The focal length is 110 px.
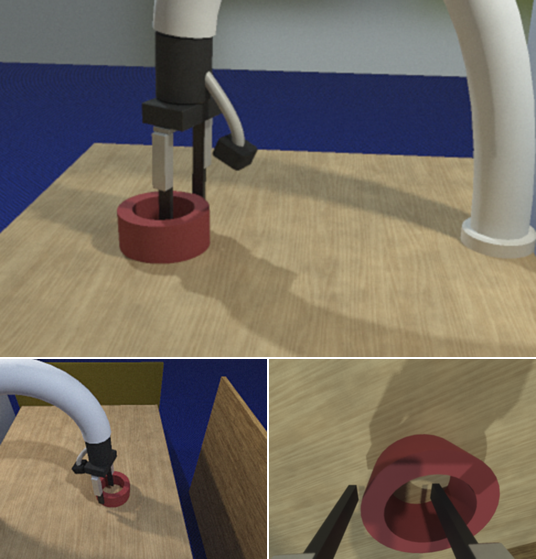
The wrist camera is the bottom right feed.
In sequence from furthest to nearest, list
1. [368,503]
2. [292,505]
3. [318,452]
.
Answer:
[292,505] > [318,452] > [368,503]

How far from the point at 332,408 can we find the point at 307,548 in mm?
100

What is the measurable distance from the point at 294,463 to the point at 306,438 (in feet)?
0.112

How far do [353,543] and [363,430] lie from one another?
0.180 meters

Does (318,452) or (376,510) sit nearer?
(376,510)

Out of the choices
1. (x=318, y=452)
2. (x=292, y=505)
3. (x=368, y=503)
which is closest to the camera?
(x=368, y=503)

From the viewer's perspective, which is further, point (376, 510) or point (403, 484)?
point (403, 484)

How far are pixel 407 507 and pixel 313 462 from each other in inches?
4.67

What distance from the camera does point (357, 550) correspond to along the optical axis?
7.30 inches

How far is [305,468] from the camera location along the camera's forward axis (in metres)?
0.120

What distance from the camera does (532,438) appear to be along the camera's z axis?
4.77 inches

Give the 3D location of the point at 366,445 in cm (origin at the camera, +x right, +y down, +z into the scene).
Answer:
(-3.6, -1.4, 11.4)

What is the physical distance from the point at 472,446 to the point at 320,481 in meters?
0.176

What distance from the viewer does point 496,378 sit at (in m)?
0.097

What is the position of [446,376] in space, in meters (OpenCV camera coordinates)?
(0.037, -0.070, 0.094)

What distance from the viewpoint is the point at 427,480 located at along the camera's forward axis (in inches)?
5.34

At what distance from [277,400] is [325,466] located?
6.8 cm

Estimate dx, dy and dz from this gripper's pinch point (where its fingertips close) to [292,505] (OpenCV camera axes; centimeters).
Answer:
(-13.1, 2.9, 3.6)

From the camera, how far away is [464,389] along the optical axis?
9.8cm

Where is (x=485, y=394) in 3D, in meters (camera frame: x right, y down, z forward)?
(0.076, -0.059, 0.101)

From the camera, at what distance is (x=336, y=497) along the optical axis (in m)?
0.138

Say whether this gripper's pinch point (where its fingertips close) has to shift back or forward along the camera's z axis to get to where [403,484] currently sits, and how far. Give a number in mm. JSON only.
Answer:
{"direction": "forward", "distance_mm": 32}

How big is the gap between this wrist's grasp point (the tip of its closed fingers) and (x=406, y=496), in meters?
0.045

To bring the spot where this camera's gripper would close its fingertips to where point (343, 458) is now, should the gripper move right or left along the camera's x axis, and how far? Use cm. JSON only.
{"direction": "left", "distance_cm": 5.6}

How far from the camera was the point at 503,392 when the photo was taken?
3.98 inches

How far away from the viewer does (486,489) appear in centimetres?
8.4

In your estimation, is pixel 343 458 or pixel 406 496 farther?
pixel 406 496
